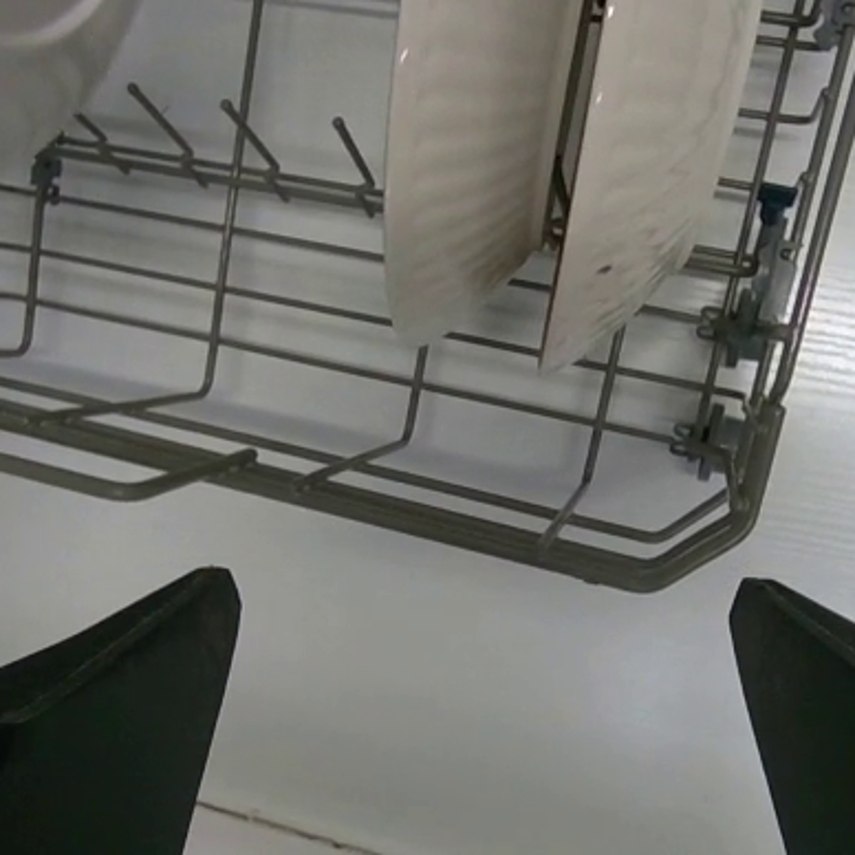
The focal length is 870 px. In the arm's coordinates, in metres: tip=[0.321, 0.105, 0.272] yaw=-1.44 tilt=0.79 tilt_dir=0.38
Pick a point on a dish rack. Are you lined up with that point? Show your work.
Dish rack: pixel (153, 302)
Spot straight below the gripper: (626, 456)
Error right in the picture ~ -0.252 m
Error up in the picture ~ 0.081 m
Picture right, in the arm's axes = (cos(yaw), sin(yaw)) = (cos(-1.44), sin(-1.44)) = (0.130, -0.991)
Picture up, in the arm's axes = (-sin(yaw), cos(yaw)) = (0.991, 0.130)
Move = error right * picture right + error up * picture up = -0.252 * (0.130, -0.991) + 0.081 * (0.991, 0.130) = (0.048, 0.260) m
Target = tip + move = (0.321, 0.105) + (0.048, 0.260) = (0.369, 0.365) m
Length of the move = sqrt(0.048**2 + 0.260**2) = 0.264 m
Lined up (within 0.02 m)? 0.264 >= 0.02, so no
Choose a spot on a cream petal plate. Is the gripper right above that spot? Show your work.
Cream petal plate: pixel (490, 1)
Spot straight below the gripper: (626, 456)
Error right in the picture ~ -0.015 m
Error up in the picture ~ 0.127 m
Picture right, in the arm's axes = (cos(yaw), sin(yaw)) = (cos(-1.44), sin(-1.44)) = (0.130, -0.991)
Picture up, in the arm's axes = (-sin(yaw), cos(yaw)) = (0.991, 0.130)
Move = error right * picture right + error up * picture up = -0.015 * (0.130, -0.991) + 0.127 * (0.991, 0.130) = (0.124, 0.031) m
Target = tip + move = (0.321, 0.105) + (0.124, 0.031) = (0.445, 0.136) m
Length of the move = sqrt(0.124**2 + 0.031**2) = 0.128 m
Lined up (within 0.02 m)? 0.128 >= 0.02, so no
